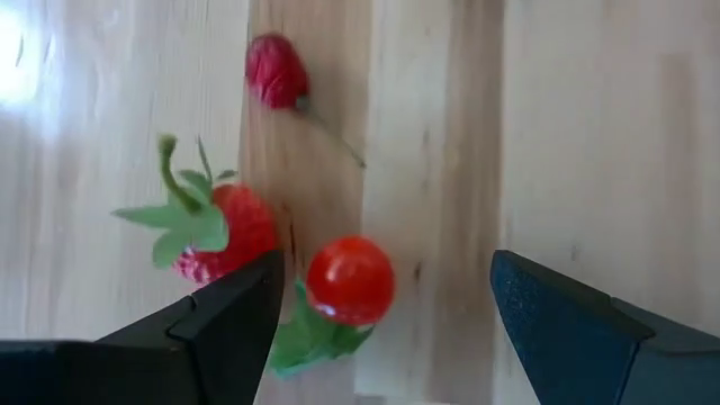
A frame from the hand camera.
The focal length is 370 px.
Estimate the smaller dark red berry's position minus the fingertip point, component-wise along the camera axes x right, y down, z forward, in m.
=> [-0.036, -0.060, 0.001]
